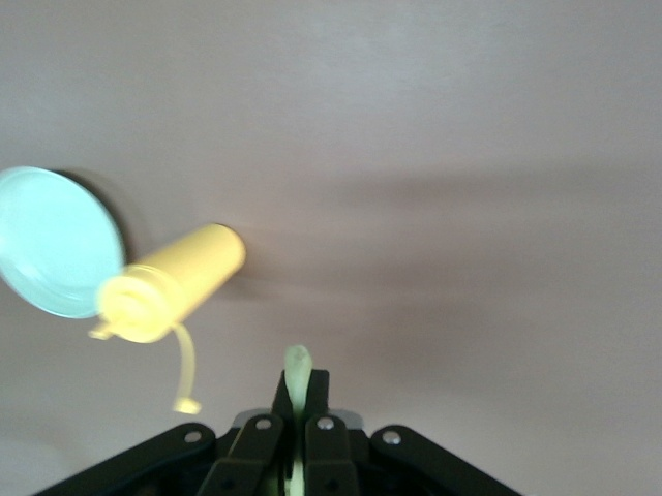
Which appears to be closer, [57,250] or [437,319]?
[437,319]

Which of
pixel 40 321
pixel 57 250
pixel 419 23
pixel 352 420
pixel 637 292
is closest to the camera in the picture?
pixel 352 420

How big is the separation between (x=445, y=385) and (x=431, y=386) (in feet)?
0.052

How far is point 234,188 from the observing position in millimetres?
452

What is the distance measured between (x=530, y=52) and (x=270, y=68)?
0.798 ft

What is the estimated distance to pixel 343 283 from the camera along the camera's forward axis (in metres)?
0.461

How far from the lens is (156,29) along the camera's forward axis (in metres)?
0.413

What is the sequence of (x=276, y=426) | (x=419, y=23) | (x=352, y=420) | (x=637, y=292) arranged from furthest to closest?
(x=637, y=292) > (x=419, y=23) > (x=352, y=420) > (x=276, y=426)

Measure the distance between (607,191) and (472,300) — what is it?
6.52 inches

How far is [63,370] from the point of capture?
608 millimetres

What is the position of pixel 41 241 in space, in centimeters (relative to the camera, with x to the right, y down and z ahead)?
(-38.6, -1.1, 52.4)

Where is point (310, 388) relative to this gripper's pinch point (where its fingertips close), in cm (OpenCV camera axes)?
(0.3, -1.0, -2.1)

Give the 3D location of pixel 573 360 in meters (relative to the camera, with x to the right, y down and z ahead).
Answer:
(0.262, 0.121, 0.433)

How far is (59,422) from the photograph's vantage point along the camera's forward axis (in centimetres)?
64.9

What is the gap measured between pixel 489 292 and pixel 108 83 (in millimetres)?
480

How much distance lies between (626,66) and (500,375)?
330 mm

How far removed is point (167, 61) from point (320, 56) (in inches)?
6.58

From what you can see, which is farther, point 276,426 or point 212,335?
point 212,335

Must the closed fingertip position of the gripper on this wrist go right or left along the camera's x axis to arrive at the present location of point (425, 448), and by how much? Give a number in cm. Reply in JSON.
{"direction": "right", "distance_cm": 3.5}

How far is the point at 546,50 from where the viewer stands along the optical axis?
13.71 inches

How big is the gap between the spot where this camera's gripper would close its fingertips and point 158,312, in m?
0.210

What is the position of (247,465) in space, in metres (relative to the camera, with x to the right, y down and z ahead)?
(-0.020, 0.051, 0.093)

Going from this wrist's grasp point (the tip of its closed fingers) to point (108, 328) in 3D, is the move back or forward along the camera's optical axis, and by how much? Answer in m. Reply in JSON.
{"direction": "forward", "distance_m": 0.171}

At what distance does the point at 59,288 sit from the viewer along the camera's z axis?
54.5 centimetres

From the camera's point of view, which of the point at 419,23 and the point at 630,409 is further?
the point at 630,409

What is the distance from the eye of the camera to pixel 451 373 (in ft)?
1.540

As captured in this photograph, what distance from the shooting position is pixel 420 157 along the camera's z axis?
39.9cm
